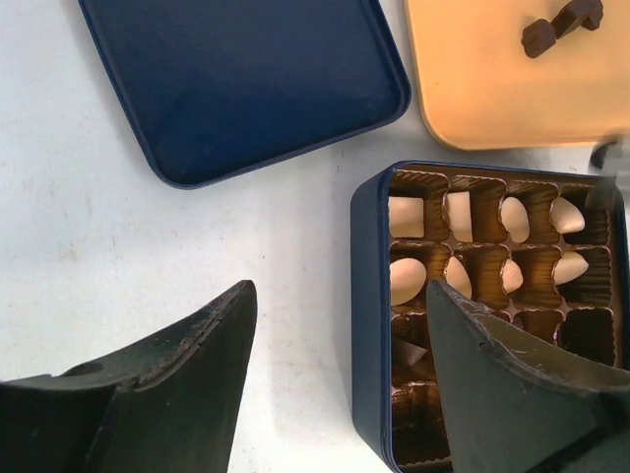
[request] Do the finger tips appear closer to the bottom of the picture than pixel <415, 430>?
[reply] No.
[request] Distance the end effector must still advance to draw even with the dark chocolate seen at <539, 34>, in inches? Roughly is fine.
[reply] 10 inches from the fingertips.
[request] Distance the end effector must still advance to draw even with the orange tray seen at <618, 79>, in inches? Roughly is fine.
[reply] 11 inches from the fingertips.
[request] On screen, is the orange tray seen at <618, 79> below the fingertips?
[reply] No.
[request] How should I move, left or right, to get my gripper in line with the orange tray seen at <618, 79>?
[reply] Right for the orange tray seen at <618, 79>.
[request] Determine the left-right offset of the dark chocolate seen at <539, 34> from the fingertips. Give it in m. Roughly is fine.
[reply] 0.16 metres right or so.
